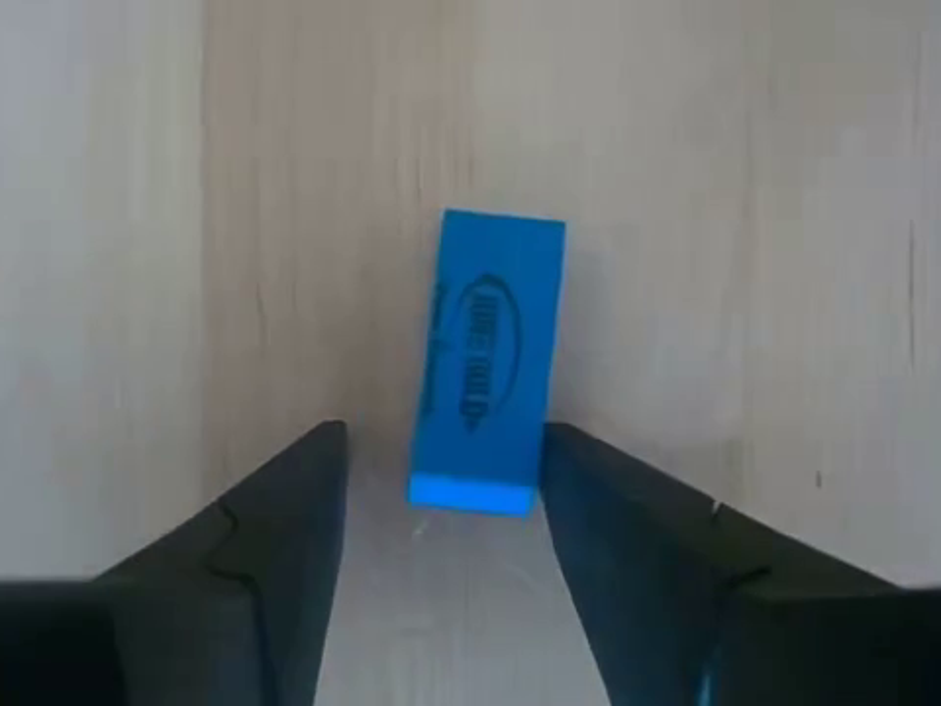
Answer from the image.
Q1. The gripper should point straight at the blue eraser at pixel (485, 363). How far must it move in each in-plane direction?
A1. 3 mm to the right and 22 mm up to line up with the blue eraser at pixel (485, 363).

